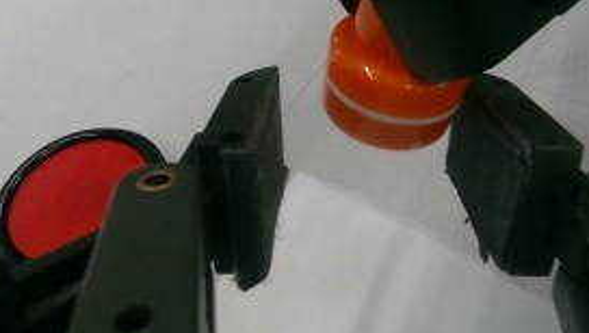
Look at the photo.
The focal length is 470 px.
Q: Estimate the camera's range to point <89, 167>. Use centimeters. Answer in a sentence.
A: The photo places point <89, 167> at a depth of 20.2 centimeters.
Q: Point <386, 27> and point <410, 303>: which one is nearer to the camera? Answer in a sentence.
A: Out of point <386, 27> and point <410, 303>, closest to the camera is point <386, 27>.
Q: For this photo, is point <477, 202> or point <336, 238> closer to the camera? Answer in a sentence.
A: Of point <336, 238> and point <477, 202>, the one nearer the lens is point <477, 202>.
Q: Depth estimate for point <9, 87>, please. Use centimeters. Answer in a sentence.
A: The range from the camera to point <9, 87> is 25.3 centimeters.
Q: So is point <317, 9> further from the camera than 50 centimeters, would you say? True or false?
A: false
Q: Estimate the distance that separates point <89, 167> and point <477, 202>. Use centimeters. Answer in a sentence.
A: The distance from point <89, 167> to point <477, 202> is 16.6 centimeters.
